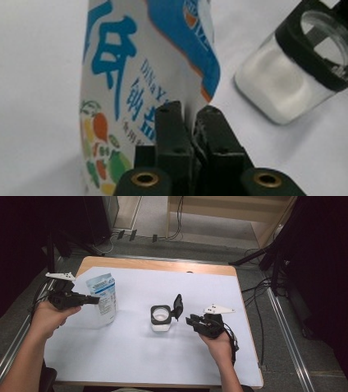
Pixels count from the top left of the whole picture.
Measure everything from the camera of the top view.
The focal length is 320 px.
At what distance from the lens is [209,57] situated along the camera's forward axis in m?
0.103

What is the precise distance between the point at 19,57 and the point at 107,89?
13.8cm

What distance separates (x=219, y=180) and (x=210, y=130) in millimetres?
17

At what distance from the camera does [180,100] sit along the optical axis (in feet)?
0.380

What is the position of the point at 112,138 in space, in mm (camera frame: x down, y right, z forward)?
(20, -30, 154)

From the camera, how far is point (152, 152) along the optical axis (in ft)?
0.310

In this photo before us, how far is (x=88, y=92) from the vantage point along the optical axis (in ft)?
0.514

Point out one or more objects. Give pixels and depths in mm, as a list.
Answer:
- pouch (143, 58): 123 mm

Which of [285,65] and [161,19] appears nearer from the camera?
[161,19]

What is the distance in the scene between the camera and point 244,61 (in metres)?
0.317

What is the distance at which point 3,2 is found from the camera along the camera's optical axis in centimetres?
26.7

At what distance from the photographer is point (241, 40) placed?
36.2 cm

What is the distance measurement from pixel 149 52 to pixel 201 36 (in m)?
0.025

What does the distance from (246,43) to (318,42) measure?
0.086m

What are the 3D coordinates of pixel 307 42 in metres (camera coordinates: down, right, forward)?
(-0.042, 0.101, 0.257)

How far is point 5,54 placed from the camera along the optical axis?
242 millimetres

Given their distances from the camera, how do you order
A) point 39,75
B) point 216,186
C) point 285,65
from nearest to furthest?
point 216,186, point 39,75, point 285,65

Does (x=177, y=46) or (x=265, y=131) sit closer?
(x=177, y=46)
